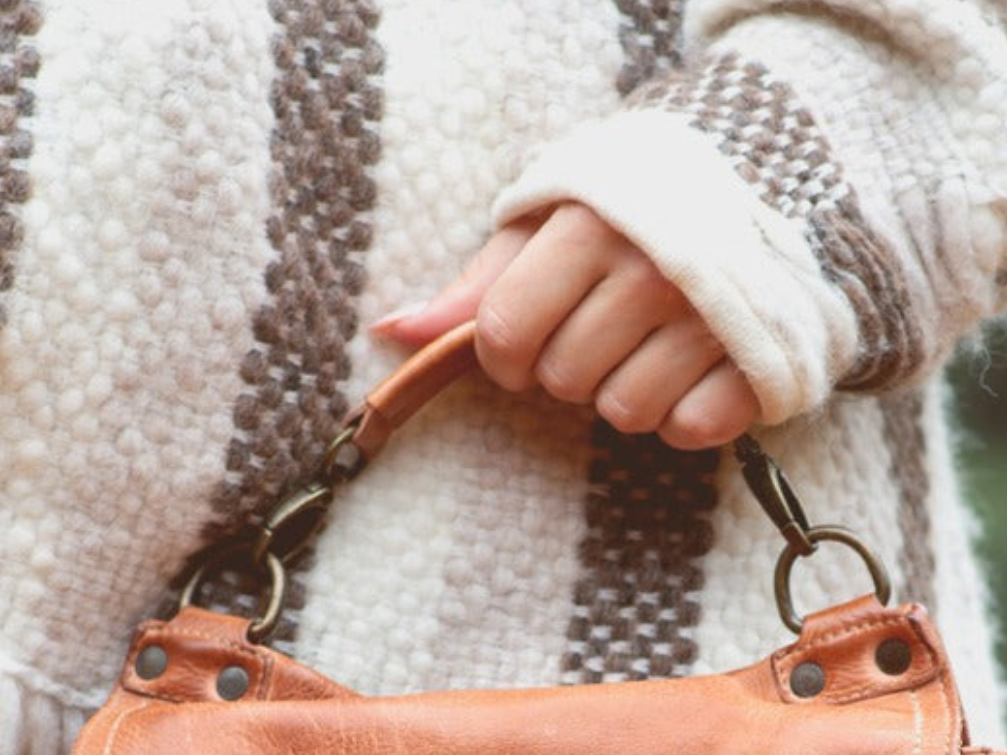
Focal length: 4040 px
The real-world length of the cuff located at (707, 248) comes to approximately 4 in.
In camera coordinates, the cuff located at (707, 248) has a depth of 39 in.
